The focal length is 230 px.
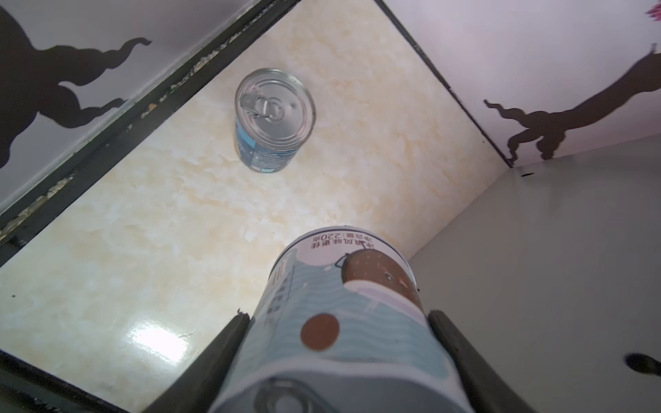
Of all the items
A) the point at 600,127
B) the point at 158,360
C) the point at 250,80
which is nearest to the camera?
the point at 250,80

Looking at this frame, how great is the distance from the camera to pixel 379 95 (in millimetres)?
448

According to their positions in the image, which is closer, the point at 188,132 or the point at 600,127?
the point at 188,132

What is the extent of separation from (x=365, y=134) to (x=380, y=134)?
0.03 m

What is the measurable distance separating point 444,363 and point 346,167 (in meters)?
0.35

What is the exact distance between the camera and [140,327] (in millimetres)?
263

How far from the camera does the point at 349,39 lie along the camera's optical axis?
0.44m

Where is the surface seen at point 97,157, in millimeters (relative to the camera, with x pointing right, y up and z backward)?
(-313, 47, -305)

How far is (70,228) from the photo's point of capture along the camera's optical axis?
251 mm

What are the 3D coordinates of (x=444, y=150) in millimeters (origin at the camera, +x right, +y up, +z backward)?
(238, 93, -500)

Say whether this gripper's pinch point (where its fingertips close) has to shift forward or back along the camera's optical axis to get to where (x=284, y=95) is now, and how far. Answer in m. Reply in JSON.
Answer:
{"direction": "forward", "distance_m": 0.159}

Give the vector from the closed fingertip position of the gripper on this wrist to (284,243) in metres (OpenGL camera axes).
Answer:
(-0.072, -0.013, -0.245)

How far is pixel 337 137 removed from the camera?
1.308 ft

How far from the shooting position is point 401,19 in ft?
1.67

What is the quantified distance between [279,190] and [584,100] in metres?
0.61

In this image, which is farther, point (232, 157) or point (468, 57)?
point (468, 57)

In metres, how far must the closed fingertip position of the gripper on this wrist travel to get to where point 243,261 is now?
0.25

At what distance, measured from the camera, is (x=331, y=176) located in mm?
384

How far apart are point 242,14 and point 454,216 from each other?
54.3cm

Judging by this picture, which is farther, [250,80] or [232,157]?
[232,157]

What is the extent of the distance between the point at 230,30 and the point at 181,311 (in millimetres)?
412

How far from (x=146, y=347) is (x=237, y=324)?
0.28 metres

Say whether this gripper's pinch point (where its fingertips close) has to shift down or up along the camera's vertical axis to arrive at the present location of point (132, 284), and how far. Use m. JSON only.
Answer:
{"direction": "down", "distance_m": 0.044}

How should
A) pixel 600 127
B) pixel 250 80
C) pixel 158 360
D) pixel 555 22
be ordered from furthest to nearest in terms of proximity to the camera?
1. pixel 600 127
2. pixel 555 22
3. pixel 158 360
4. pixel 250 80

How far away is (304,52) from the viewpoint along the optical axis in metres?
0.39

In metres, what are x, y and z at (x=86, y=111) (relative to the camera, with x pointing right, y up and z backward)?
(-0.305, 0.097, -0.284)

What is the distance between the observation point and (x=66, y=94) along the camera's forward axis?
25.2cm
